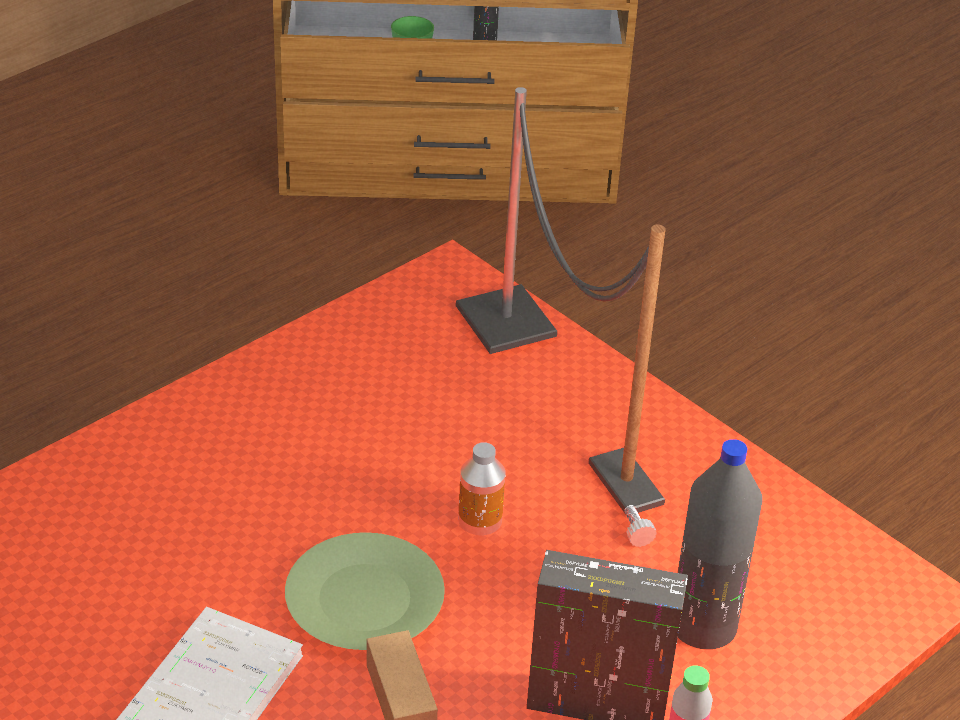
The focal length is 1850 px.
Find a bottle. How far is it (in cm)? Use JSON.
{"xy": [692, 696], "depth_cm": 216.5}
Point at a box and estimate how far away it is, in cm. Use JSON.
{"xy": [399, 678], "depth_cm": 224.8}
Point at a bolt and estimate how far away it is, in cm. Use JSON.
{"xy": [639, 528], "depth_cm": 248.5}
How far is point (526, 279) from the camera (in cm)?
399.8
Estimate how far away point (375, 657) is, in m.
2.272
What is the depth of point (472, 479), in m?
2.458
